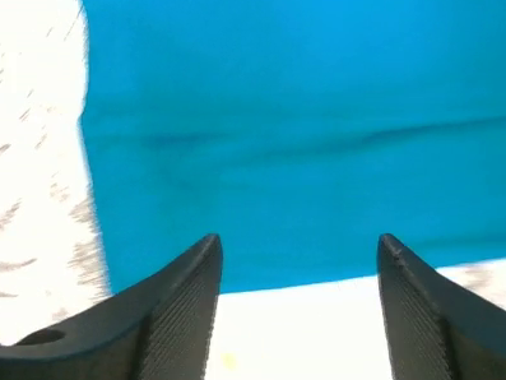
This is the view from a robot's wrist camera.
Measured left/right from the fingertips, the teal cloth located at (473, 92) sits 104 millimeters to the right.
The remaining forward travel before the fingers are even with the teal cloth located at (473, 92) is 155 millimeters.
